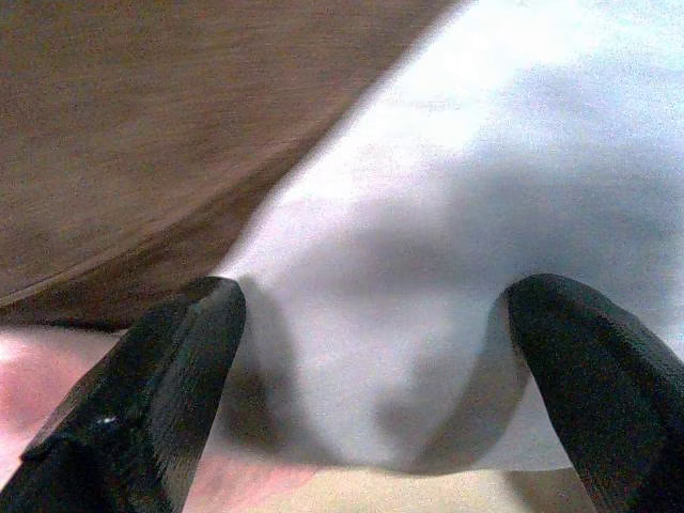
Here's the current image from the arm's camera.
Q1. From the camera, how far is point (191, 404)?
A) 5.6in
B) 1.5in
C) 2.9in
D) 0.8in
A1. C)

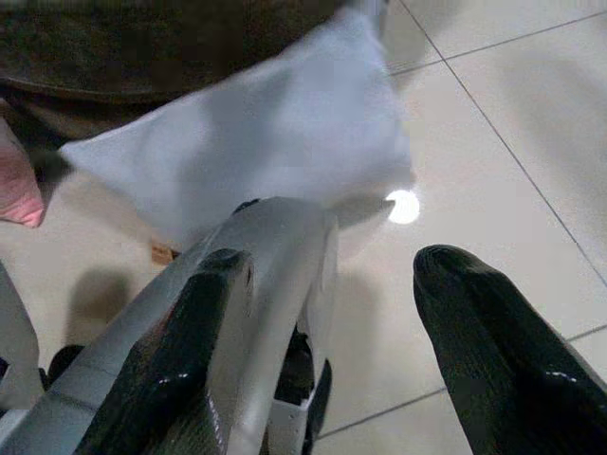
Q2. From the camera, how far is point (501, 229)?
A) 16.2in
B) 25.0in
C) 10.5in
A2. B)

